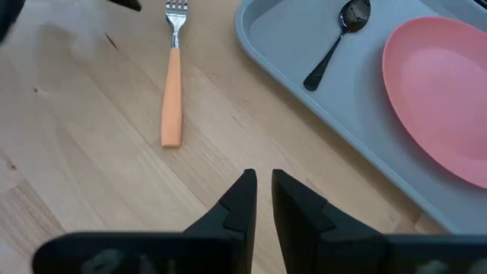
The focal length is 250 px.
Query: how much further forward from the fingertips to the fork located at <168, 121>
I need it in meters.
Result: ~0.139 meters.
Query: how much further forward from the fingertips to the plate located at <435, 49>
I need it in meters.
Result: ~0.272 meters.
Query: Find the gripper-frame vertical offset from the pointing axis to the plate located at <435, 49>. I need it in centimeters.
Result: Up 5.1 centimeters.
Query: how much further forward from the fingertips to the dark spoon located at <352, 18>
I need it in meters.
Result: ~0.270 meters.
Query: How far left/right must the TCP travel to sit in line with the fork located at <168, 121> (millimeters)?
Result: Left 85 millimeters.
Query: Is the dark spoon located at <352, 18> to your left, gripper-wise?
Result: No.
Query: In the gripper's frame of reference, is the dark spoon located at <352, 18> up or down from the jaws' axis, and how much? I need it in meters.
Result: Up 0.090 meters.
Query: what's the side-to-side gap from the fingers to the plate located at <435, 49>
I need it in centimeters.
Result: Right 26.2 centimeters.
